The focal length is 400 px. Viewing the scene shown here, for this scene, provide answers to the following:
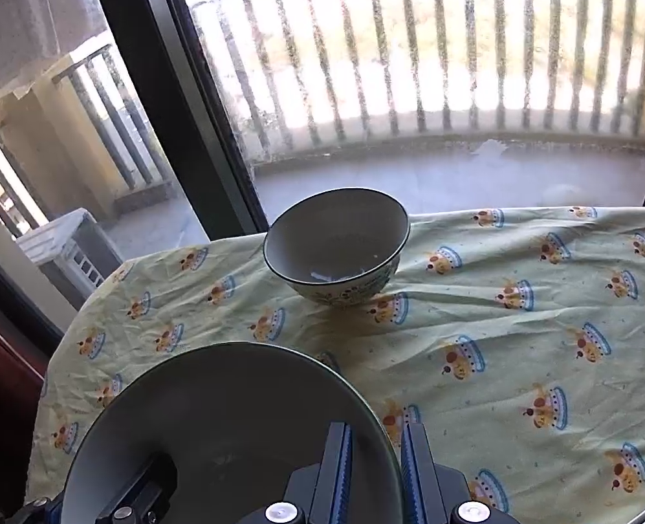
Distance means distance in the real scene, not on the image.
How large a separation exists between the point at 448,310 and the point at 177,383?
26.0 cm

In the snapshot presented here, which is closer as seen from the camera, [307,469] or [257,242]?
[307,469]

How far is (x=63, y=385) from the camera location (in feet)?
1.238

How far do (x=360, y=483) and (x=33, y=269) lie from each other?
1.341 meters

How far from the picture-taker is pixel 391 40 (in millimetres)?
497

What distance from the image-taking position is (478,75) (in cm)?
52.0

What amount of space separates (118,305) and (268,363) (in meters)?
0.405

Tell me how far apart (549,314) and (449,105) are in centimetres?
38.9

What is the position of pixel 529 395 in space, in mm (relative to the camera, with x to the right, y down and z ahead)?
(158, 99, 263)

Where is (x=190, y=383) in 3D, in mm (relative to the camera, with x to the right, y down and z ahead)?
(-50, 43, 139)

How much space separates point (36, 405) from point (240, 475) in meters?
0.985

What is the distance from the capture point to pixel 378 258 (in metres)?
0.356

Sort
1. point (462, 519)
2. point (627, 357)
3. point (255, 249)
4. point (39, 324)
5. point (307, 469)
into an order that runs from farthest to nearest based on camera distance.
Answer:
point (39, 324) → point (255, 249) → point (627, 357) → point (307, 469) → point (462, 519)

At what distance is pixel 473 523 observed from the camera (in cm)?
6.2

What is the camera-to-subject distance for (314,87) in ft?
1.842

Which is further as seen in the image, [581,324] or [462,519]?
[581,324]

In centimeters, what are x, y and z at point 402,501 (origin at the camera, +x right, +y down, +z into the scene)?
(2.0, 6.1, 8.8)

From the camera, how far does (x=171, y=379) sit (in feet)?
0.454

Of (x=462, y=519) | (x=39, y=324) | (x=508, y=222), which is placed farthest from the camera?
(x=39, y=324)

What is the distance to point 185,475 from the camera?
0.136 metres

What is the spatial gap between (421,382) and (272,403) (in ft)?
0.635

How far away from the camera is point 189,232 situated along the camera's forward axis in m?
1.901

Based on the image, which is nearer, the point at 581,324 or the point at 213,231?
the point at 581,324
